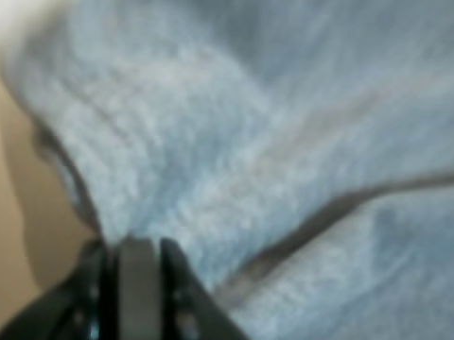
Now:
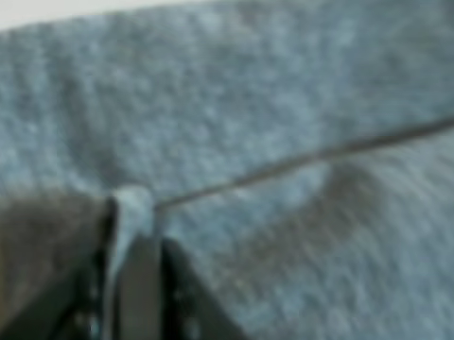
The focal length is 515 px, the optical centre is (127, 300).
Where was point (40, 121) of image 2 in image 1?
hidden
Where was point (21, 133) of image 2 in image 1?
hidden
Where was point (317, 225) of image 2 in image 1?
out of view
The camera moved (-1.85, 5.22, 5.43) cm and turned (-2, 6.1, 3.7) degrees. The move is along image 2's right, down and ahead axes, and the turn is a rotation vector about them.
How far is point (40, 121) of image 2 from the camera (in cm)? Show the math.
Match in image 1: hidden, so can't triangulate
Depth by eye ≈ 13.4 cm
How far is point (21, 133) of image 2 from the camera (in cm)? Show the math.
Match in image 1: hidden, so can't triangulate
Depth by eye ≈ 13.4 cm
